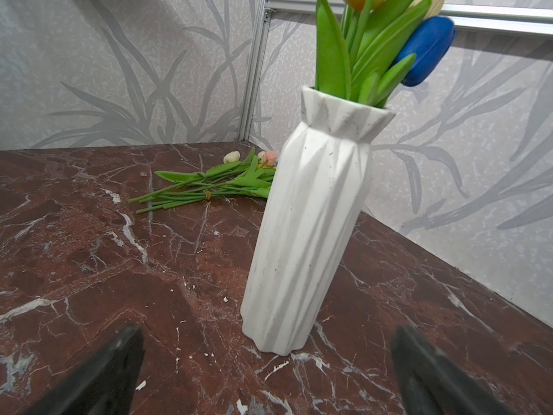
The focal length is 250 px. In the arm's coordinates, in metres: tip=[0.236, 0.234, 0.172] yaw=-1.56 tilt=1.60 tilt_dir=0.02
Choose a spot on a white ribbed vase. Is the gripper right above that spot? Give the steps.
White ribbed vase: at (322, 181)
Going straight down, the gripper lands: below the image
Gap right in the image ≈ 0.041 m
Gap up in the image ≈ 0.107 m
Image right, in the arm's axes = (cos(yaw), sin(yaw)) = (cos(-1.56), sin(-1.56)) = (0.011, -1.000)
Image up, in the arm's axes = (-sin(yaw), cos(yaw)) = (1.000, 0.011)
Move = gap right · image right + gap up · image up = 0.041 · (0.011, -1.000) + 0.107 · (1.000, 0.011) = (0.107, -0.040) m
Target = tip + move = (0.236, 0.234) + (0.107, -0.040) = (0.343, 0.194) m
Length of the move = √(0.107² + (-0.040)²) = 0.114 m
Lined up (within 0.02 m)? 0.114 ≥ 0.02, so no
